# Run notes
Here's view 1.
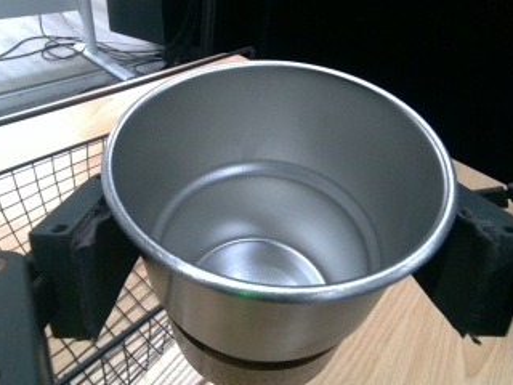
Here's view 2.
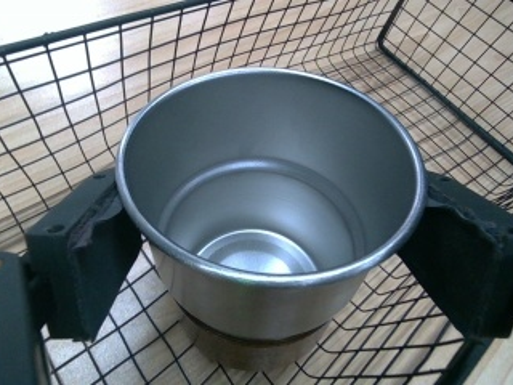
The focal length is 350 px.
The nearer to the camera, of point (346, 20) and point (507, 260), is point (507, 260).
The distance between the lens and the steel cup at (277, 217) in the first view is 0.14 m.
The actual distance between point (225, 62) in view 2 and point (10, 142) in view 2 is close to 0.14 m.
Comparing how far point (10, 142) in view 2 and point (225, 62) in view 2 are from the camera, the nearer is point (10, 142) in view 2.
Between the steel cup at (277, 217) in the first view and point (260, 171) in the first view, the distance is 0.02 m.
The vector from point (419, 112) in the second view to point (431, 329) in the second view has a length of 0.15 m.
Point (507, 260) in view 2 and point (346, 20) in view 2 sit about 0.28 m from each other.
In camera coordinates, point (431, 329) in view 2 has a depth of 0.17 m.
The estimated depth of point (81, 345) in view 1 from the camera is 0.22 m.
